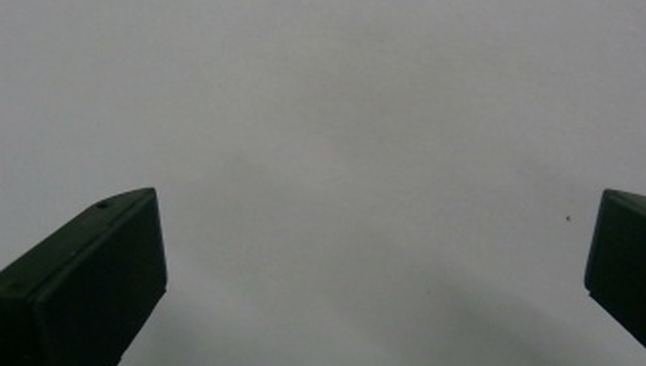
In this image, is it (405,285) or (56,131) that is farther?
(56,131)

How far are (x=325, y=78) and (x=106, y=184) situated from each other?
0.09 meters

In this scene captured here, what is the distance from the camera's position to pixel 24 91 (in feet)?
0.60

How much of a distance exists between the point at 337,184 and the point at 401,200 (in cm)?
2.3

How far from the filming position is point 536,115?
0.15m

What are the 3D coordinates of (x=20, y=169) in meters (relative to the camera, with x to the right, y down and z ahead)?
(-0.116, -0.005, 0.167)

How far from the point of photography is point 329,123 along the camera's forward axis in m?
0.16

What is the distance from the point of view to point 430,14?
0.18 m

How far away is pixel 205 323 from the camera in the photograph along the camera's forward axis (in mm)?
137

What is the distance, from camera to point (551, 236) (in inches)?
5.41

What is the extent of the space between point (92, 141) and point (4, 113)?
4.4cm

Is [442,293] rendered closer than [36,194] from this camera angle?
Yes

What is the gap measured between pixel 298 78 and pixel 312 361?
0.340ft

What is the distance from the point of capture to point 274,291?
0.456 ft

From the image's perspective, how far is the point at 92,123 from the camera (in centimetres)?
17.1

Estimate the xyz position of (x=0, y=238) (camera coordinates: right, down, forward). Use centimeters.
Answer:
(-11.6, 2.0, 15.6)

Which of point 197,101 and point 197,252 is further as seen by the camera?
point 197,101

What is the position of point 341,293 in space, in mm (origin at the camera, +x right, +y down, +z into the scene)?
(6, 35, 137)

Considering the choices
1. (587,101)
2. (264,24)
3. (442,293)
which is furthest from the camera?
(264,24)

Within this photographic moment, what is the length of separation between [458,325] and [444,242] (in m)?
0.03

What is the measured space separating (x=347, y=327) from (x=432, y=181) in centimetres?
5.7

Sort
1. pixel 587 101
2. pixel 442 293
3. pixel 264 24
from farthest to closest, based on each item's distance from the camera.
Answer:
pixel 264 24 → pixel 587 101 → pixel 442 293

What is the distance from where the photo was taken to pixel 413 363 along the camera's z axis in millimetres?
127
